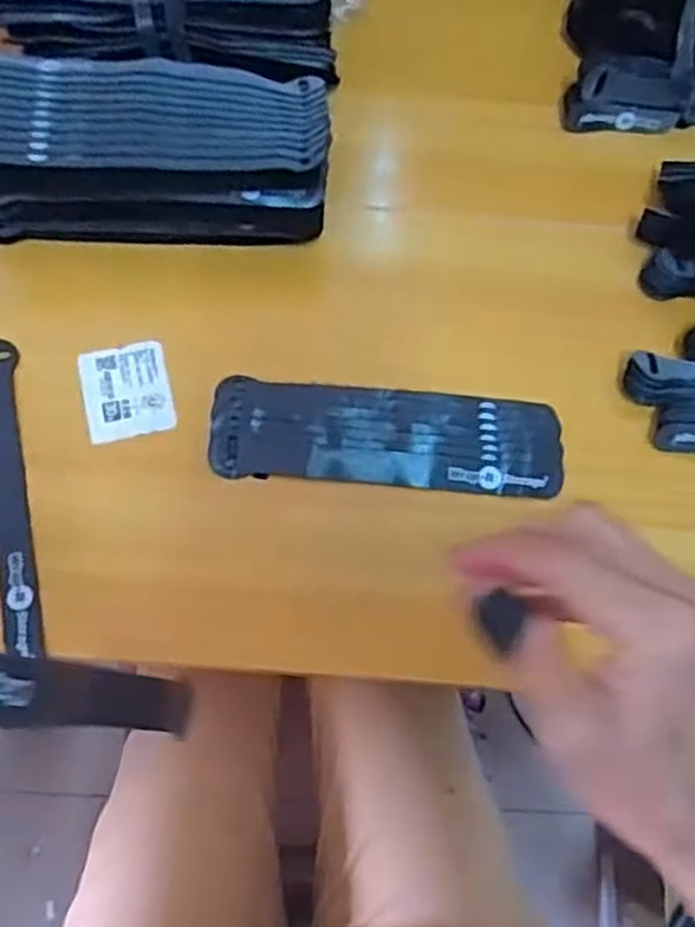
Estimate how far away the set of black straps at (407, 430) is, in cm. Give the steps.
Opposite edges: (210, 425), (564, 450)
Physical size ≈ 20.7 cm
Size in pixels = √((564 − 210)² + (450 − 425)²) = 355 px
Focal length ≈ 820 px
Depth = focal length × physical size ÷ size in pixels = 820 × 20.7 ÷ 355 = 47.8 cm
